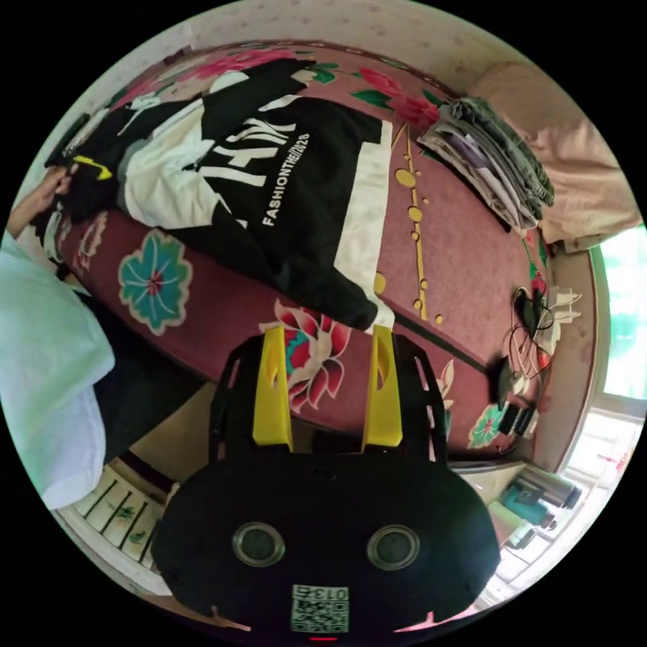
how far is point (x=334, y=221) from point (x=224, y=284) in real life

I'd say 19.4 cm.

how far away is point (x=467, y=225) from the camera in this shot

The camera is 34.3 cm from point (x=467, y=225).

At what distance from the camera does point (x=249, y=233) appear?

It's roughly 23.4 cm from the lens.

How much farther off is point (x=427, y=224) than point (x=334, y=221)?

by 5.8 cm

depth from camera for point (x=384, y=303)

It's 30.0 cm away.

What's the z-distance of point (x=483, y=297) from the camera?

34.5 cm.

